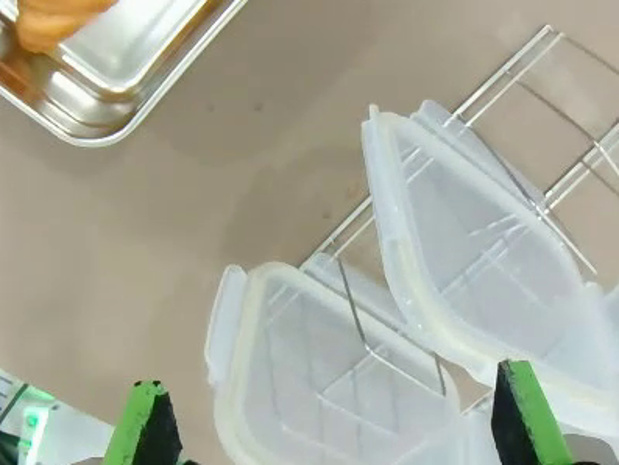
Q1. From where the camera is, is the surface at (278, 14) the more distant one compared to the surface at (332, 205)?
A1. No

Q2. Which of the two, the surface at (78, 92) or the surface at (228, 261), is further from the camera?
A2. The surface at (228, 261)

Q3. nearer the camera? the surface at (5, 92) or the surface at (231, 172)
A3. The surface at (5, 92)

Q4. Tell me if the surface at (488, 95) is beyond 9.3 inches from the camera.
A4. Yes

